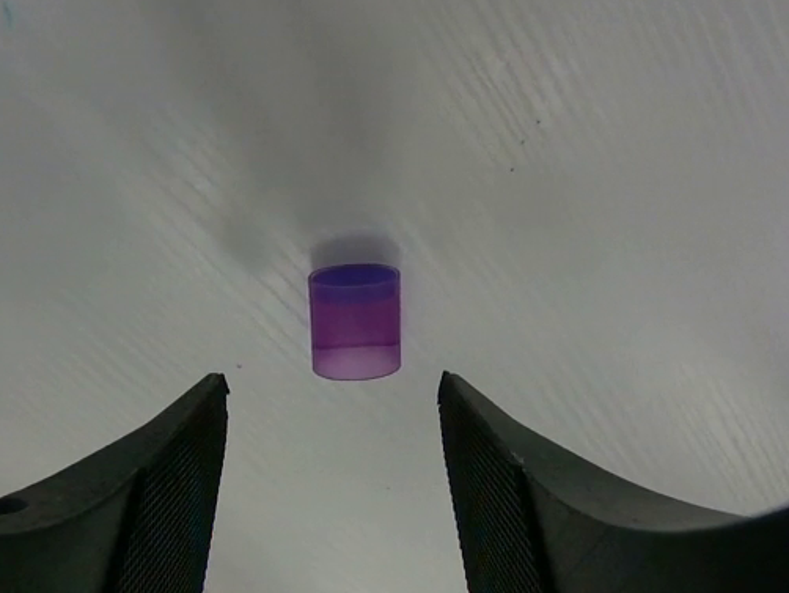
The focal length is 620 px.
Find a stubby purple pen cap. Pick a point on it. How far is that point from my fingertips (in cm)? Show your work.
Where the fingertips would meet: pixel (331, 388), depth ≈ 14.9 cm
Stubby purple pen cap: pixel (354, 299), depth ≈ 17.1 cm
Forward = object depth − fingertip depth = 17.1 − 14.9 = 2.2 cm
Right of the fingertips ≈ 0.6 cm
Down from the fingertips ≈ -2.1 cm
Total distance = √(forward² + right² + down²) = √(2.2² + 0.6² + (-2.1)²) = 3.1 cm
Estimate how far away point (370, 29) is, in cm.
15.0
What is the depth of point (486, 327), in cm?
19.1
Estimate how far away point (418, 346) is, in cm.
19.5
